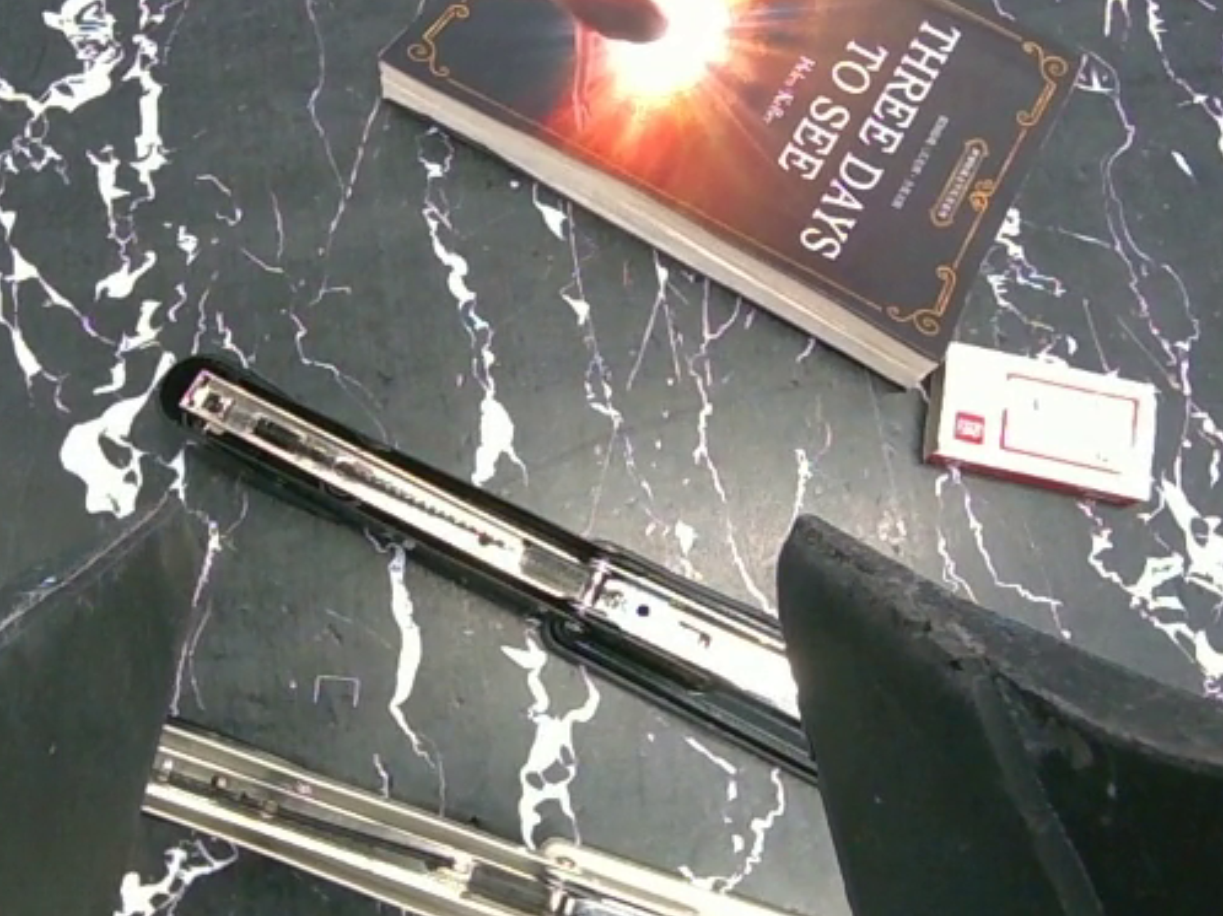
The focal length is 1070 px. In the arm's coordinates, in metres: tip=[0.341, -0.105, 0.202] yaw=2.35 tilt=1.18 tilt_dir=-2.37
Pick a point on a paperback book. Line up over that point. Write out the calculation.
Paperback book: at (737, 84)
Going straight down, the gripper lands at: (470, 639)
Error right in the image ≈ 0.091 m
Error up in the image ≈ 0.187 m
Image right, in the arm's axes = (cos(yaw), sin(yaw)) = (cos(2.35), sin(2.35)) = (-0.703, 0.711)
Image up, in the arm's axes = (-sin(yaw), cos(yaw)) = (-0.711, -0.703)
Move = error right · image right + error up · image up = 0.091 · (-0.703, 0.711) + 0.187 · (-0.711, -0.703) = (-0.197, -0.067) m
New position = tip + move = (0.341, -0.105) + (-0.197, -0.067) = (0.144, -0.172) m
Length of the move = √((-0.197)² + (-0.067)²) = 0.208 m
Lined up before the move (within 0.02 m)? 0.208 ≥ 0.02, so no
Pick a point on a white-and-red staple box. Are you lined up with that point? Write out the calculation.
White-and-red staple box: at (1044, 421)
Going straight down, the gripper lands at: (470, 639)
Error right in the image ≈ 0.182 m
Error up in the image ≈ 0.068 m
Image right, in the arm's axes = (cos(yaw), sin(yaw)) = (cos(2.35), sin(2.35)) = (-0.703, 0.711)
Image up, in the arm's axes = (-sin(yaw), cos(yaw)) = (-0.711, -0.703)
Move = error right · image right + error up · image up = 0.182 · (-0.703, 0.711) + 0.068 · (-0.711, -0.703) = (-0.176, 0.082) m
New position = tip + move = (0.341, -0.105) + (-0.176, 0.082) = (0.165, -0.023) m
Length of the move = √((-0.176)² + 0.082²) = 0.194 m
Lined up (within 0.02 m)? 0.194 ≥ 0.02, so no
